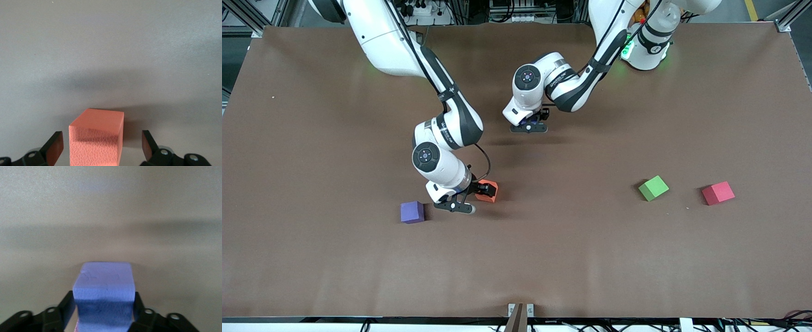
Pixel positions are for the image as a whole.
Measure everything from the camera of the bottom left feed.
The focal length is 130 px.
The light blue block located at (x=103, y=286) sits 0.055 m from the gripper's fingertips.
